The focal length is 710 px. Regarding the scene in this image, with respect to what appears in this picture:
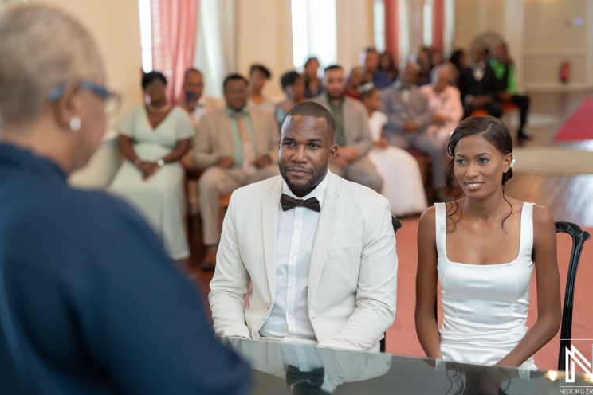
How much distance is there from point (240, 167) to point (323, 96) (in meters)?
1.23

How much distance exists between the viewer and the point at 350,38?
11339 mm

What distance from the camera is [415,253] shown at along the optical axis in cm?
576

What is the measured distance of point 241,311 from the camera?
8.46 ft

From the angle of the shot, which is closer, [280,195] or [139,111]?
[280,195]

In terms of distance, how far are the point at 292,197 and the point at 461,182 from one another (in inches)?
24.0

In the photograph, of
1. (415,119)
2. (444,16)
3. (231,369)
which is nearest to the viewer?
(231,369)

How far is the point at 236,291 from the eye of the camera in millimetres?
2631

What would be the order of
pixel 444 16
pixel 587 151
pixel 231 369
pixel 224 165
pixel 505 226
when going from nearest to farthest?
1. pixel 231 369
2. pixel 505 226
3. pixel 224 165
4. pixel 587 151
5. pixel 444 16

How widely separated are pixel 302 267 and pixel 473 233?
631 millimetres

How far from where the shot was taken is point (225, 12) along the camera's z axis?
7.84 m

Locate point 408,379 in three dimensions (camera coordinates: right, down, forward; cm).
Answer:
(30, 49, 191)

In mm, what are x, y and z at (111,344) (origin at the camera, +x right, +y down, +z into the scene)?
(-223, 177, 863)

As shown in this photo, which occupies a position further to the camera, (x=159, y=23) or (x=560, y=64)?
(x=560, y=64)

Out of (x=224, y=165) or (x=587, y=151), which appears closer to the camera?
(x=224, y=165)

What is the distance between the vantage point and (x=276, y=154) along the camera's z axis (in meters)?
6.31

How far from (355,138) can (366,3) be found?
712 cm

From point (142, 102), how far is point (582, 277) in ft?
13.4

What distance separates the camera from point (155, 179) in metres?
5.75

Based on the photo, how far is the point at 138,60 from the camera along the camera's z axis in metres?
6.53

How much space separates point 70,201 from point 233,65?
7268mm

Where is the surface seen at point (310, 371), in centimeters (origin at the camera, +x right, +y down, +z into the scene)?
(4, 47, 195)

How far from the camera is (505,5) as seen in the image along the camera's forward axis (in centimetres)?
1949
